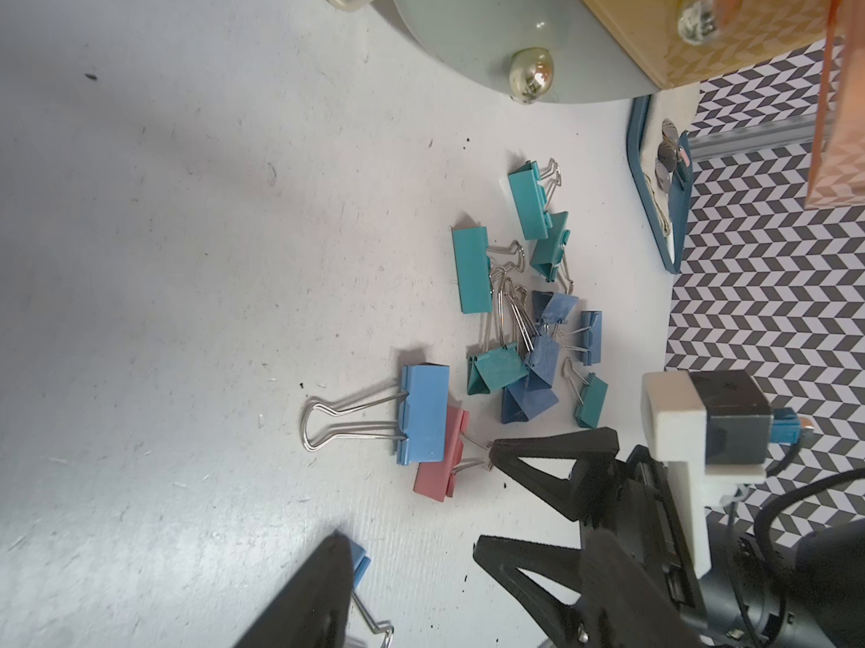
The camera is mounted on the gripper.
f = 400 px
teleop here, will the blue clip seen at 424,382 fit between the pads at 10mm open?
Nope
What's the z-distance of the pink clip seen at 436,472 from the camera?
About 239mm from the camera.
